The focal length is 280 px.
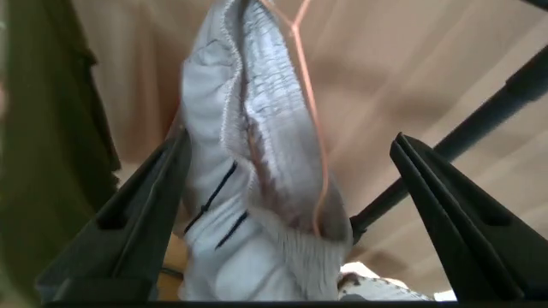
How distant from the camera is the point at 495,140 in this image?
1.844 feet

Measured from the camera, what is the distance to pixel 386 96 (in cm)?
51.0

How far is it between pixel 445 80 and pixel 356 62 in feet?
0.514

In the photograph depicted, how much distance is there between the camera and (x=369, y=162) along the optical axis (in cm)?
66.2

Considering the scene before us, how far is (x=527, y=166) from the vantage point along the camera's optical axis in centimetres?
59.9

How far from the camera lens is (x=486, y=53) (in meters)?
0.422

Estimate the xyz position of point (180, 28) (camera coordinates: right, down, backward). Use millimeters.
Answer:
(-144, -196, -434)

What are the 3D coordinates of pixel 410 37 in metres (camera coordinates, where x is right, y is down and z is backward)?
(0.207, -0.175, -0.415)

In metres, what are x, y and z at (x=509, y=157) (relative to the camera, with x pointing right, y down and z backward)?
(0.510, 0.008, -0.593)

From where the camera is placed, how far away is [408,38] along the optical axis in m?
0.417

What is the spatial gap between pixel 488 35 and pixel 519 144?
288 millimetres

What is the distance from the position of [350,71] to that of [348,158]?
0.811ft

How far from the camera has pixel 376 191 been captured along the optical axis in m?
0.757

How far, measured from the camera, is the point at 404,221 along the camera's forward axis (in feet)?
2.695

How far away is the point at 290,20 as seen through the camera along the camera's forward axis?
41.8cm

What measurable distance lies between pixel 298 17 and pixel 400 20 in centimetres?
14.6

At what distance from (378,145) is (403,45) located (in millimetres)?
237

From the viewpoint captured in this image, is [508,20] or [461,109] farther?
[461,109]

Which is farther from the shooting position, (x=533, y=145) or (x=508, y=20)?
(x=533, y=145)

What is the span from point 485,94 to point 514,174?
0.280 m
